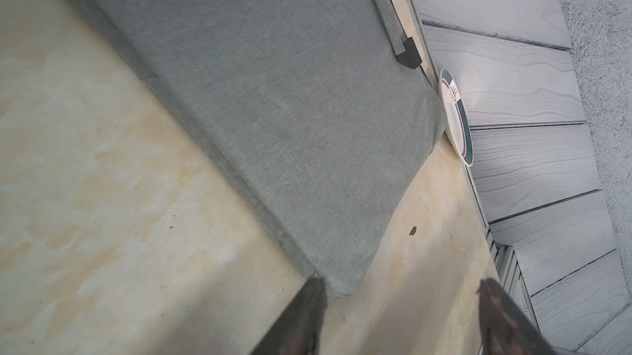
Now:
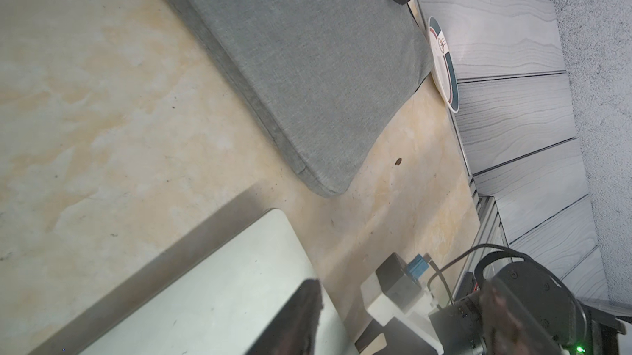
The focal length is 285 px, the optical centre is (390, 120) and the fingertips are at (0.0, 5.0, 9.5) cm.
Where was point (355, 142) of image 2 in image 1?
[369, 231]
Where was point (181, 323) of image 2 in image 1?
out of view
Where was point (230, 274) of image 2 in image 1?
out of view
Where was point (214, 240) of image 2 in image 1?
out of view
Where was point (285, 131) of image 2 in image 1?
[293, 237]
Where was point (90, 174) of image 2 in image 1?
[73, 328]
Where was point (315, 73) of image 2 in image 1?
[325, 164]
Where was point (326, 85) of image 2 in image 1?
[337, 174]
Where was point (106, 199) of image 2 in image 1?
out of view
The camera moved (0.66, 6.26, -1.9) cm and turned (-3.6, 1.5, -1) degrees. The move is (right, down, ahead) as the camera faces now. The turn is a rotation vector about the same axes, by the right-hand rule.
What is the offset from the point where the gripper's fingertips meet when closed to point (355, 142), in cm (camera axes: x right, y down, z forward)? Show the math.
In image 1: (369, 231)
Lens distortion: small, but non-square pixels can throw off triangulation
Depth ≈ 30.9 cm
Right of the camera ≈ -3.7 cm
Down from the camera ≈ 2.2 cm
Offset = (right, down, depth) - fingertips = (-3.7, 2.2, 30.9) - (0.0, 5.0, 9.5) = (-3.7, -2.8, 21.4) cm
Is that point where the fingertips would close? no
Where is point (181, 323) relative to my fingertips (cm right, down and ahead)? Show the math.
In image 1: out of view, so can't triangulate
Depth ≈ 19.5 cm
Right of the camera ≈ -14.4 cm
Down from the camera ≈ 13.1 cm
Offset = (right, down, depth) - fingertips = (-14.4, 13.1, 19.5) - (0.0, 5.0, 9.5) = (-14.4, 8.1, 10.0) cm
Is that point where the fingertips would close? no
